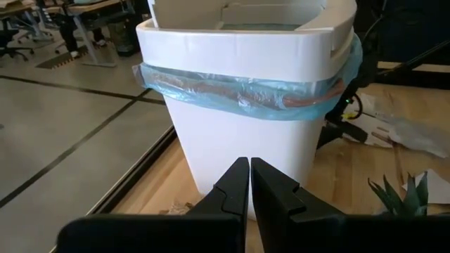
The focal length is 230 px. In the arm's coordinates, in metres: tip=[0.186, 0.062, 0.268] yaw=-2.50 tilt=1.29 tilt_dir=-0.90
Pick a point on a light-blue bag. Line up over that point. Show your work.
Light-blue bag: pixel (245, 91)
Where the gripper would land: below the image
Offset right in the image: about 0.005 m
Offset up in the image: about 0.107 m
Image right, in the arm's axes = (cos(yaw), sin(yaw)) = (cos(-2.50), sin(-2.50)) = (-0.801, -0.598)
Image up, in the arm's axes = (-sin(yaw), cos(yaw)) = (0.598, -0.801)
Move = offset right * image right + offset up * image up = 0.005 * (-0.801, -0.598) + 0.107 * (0.598, -0.801) = (0.060, -0.089) m
Target = tip + move = (0.186, 0.062) + (0.060, -0.089) = (0.246, -0.027) m
Distance to move = sqrt(0.060^2 + (-0.089)^2) = 0.107 m
Already lined up (within 0.02 m)? 0.107 >= 0.02, so no
